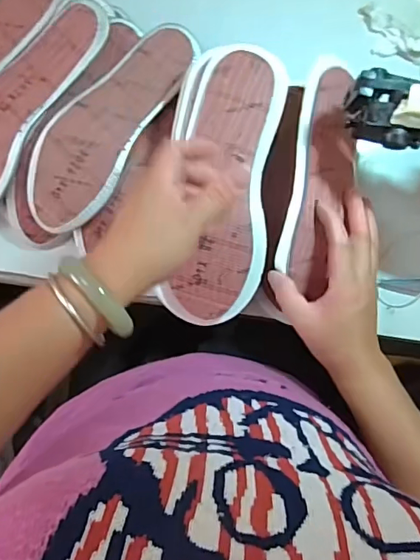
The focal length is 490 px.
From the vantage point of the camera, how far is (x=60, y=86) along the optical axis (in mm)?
502

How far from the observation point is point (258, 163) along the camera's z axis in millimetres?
456

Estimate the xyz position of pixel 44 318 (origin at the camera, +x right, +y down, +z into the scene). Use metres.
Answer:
(-0.109, 0.026, 0.335)

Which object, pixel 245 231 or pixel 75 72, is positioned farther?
pixel 75 72

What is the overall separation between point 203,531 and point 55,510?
57 millimetres

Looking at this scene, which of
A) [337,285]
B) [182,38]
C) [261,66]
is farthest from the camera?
[182,38]

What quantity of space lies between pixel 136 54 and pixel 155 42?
0.076 ft

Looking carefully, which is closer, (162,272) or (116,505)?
(116,505)

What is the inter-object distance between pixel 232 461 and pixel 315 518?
0.163 ft

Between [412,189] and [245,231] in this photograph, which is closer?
[245,231]

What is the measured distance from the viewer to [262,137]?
1.516ft

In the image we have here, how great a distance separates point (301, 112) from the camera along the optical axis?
1.510 ft

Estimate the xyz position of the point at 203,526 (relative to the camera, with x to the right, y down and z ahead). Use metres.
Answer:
(-0.002, 0.099, 0.197)

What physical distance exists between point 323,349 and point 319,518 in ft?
0.73

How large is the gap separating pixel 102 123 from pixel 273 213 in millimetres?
196

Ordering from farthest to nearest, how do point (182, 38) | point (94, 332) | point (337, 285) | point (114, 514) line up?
point (182, 38) → point (337, 285) → point (94, 332) → point (114, 514)

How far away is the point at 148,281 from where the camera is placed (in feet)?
1.15

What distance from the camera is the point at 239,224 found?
44.4 centimetres

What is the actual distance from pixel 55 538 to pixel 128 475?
4.1 cm

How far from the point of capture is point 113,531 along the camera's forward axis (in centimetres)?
18.0

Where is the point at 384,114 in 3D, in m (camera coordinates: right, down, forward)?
(0.137, -0.129, 0.381)

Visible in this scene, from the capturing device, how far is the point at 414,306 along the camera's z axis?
0.55 meters

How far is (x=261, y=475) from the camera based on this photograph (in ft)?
0.80
